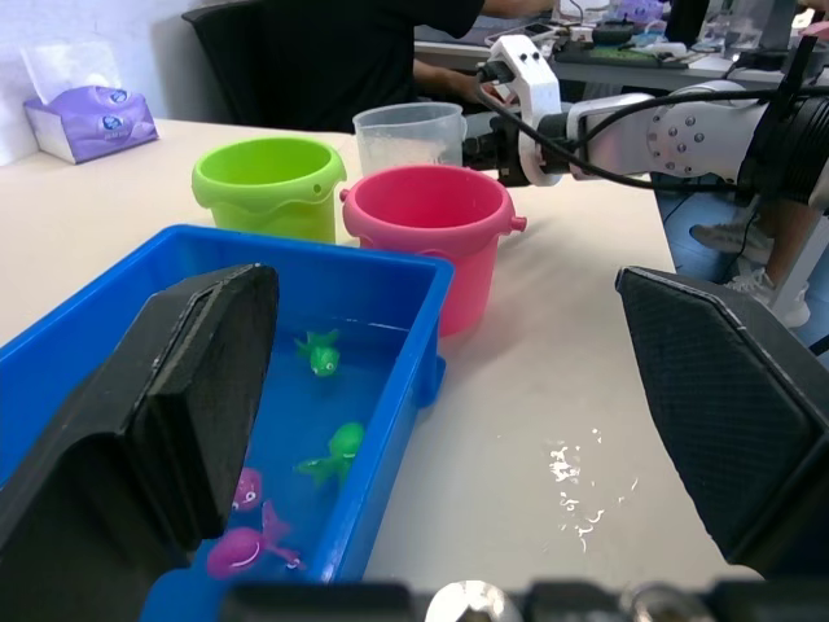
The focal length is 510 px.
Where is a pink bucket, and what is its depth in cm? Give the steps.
Pixel: (447, 213)
Edge pixels: (390, 168), (490, 281)
Span in the image = √((490 - 390)² + (281 - 168)²) = 151 px
Physical span ≈ 10.9 cm
Depth = focal length · physical span / span in the image = 510 · 10.9 / 151 = 36.8 cm
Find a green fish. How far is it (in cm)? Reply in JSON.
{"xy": [324, 357], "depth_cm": 30.8}
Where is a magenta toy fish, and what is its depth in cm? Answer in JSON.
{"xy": [242, 544], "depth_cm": 21.2}
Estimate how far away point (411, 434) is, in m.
0.281
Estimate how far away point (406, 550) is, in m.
0.225
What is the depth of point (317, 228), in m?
0.380
